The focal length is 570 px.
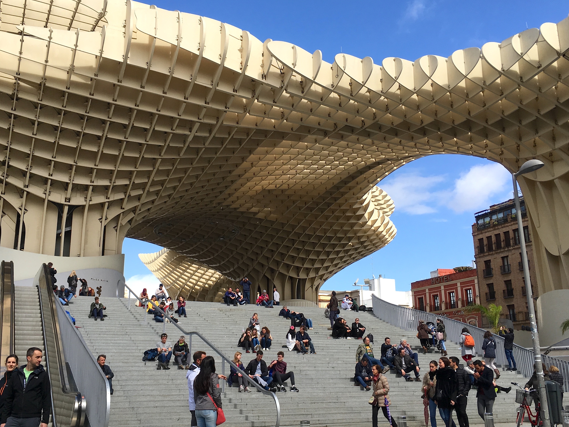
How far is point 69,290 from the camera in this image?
74.7 feet

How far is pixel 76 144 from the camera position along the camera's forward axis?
94.1ft

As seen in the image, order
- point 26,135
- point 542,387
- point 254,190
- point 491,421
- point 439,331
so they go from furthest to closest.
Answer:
point 254,190, point 26,135, point 439,331, point 542,387, point 491,421

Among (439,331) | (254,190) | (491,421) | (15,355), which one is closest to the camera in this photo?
(15,355)

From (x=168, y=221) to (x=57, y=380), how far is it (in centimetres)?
3678

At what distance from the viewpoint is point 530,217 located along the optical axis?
31.3 metres

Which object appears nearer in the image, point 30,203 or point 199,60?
point 199,60

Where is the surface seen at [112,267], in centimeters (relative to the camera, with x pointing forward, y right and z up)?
(3295, -1003, -316)

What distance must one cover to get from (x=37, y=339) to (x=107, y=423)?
6.36 metres

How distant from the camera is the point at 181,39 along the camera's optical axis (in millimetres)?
22824

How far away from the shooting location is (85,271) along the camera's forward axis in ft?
104

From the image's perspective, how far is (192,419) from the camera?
8.02m

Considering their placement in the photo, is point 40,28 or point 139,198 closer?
point 40,28

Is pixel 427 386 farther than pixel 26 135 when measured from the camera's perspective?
No

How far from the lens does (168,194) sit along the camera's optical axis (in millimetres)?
35055

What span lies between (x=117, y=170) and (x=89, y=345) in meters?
16.9

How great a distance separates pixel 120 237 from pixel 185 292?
4020 cm

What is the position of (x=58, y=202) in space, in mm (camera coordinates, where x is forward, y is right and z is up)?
(30960, -12407, 587)

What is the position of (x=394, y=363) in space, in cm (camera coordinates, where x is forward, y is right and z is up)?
(1722, 327, -447)

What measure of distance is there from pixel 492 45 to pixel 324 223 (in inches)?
960

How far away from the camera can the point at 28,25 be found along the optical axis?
28745 millimetres

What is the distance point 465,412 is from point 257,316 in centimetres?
1188

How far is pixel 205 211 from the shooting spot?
1744 inches
